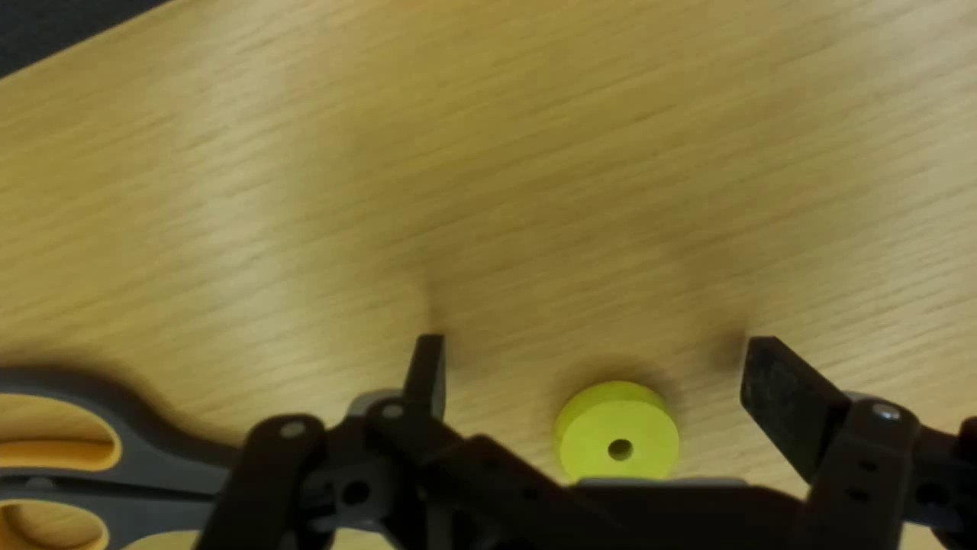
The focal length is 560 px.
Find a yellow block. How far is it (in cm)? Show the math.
Location: (615, 425)
Opposite edges: (556, 433), (677, 428)
Size in pixels = √((677 − 556)² + (433 − 428)²) = 121 px
True size ≈ 3.7 cm
Depth = focal length × true size ÷ size in pixels = 560 × 3.7 ÷ 121 = 17.1 cm
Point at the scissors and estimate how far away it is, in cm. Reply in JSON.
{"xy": [143, 480], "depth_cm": 17.7}
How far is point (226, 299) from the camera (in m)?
0.165
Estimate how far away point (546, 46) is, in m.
0.140
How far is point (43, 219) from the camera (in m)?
0.157
